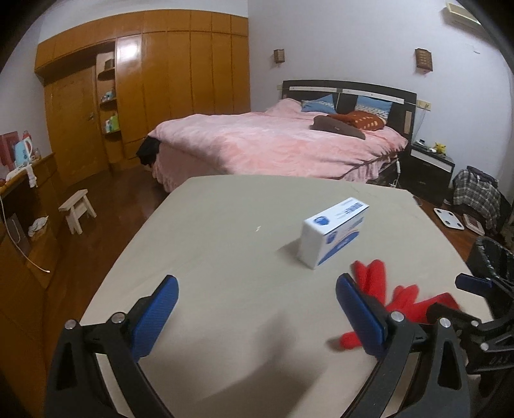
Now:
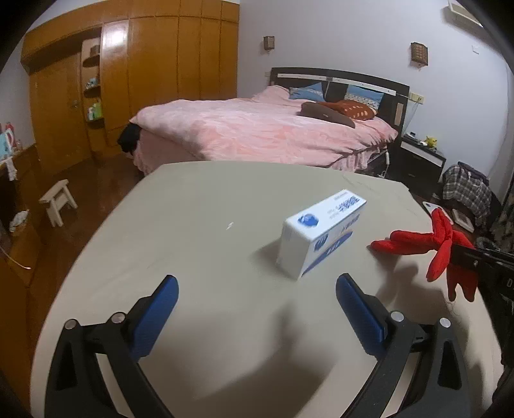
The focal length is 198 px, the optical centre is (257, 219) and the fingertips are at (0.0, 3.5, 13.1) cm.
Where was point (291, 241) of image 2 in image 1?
[309, 236]
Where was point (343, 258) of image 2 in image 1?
[350, 253]
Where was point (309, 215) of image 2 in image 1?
[322, 217]
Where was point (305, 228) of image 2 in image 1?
[318, 226]
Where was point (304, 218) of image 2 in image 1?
[318, 219]
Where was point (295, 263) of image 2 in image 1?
[312, 255]
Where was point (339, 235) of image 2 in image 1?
[347, 233]
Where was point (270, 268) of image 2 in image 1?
[291, 260]
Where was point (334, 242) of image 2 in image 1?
[343, 238]
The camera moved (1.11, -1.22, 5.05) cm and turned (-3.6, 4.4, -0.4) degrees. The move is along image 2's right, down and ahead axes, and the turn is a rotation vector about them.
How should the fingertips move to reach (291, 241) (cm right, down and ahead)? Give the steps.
Match in image 1: (309, 236)
Lens distortion: small
Corrected for the turn = (309, 236) rotated by (3.6, -4.4, 0.4) degrees = (293, 224)
Shift in y = 224 - 241 = -17 px
Pixels from centre = 224 - 219 = 5 px
Depth = (focal length × move down - pixels from centre × move ahead) / shift = (198 × (-1.22) - 5 × 5.05) / (-17) = (-241.56 - 25.25) / (-17) = -266.81 / (-17) = 15.7 cm
Right of the camera = (x - centre x) × depth / focal length = (291 - 257) × 15.7 / 198 = 2.7 cm
Down from the camera = (y - centre y) × depth / focal length = (241 - 219) × 15.7 / 198 = 1.7 cm
Offset = (right, down, depth) - fingertips = (2.7, 1.7, 15.7) - (0.0, 3.5, 13.1) = (2.7, -1.8, 2.6) cm
Between the fingers? no
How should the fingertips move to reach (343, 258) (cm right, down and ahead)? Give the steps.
Match in image 1: (350, 253)
Lens distortion: small
Corrected for the turn = (350, 253) rotated by (3.6, -4.4, 0.4) degrees = (331, 240)
Shift in y = 240 - 258 = -18 px
Pixels from centre = 240 - 219 = 21 px
Depth = (focal length × move down - pixels from centre × move ahead) / shift = (198 × (-1.22) - 21 × 5.05) / (-18) = (-241.56 - 106.05) / (-18) = -347.61 / (-18) = 19.3 cm
Right of the camera ≈ 9.2 cm
Down from the camera ≈ 4.1 cm
Offset = (right, down, depth) - fingertips = (9.2, 4.1, 19.3) - (0.0, 3.5, 13.1) = (9.2, 0.6, 6.2) cm
Between the fingers? no
